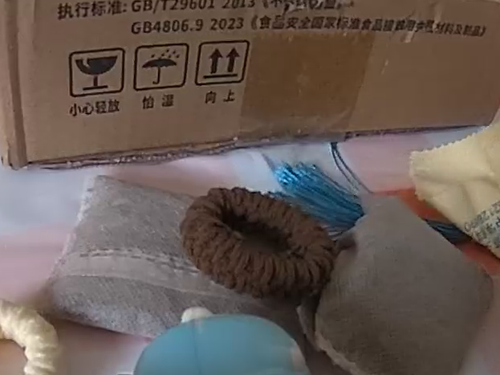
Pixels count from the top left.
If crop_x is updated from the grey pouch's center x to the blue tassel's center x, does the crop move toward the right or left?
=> left
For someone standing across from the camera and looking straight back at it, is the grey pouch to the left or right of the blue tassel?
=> left
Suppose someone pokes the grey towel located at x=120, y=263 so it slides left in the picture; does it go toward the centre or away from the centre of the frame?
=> away from the centre
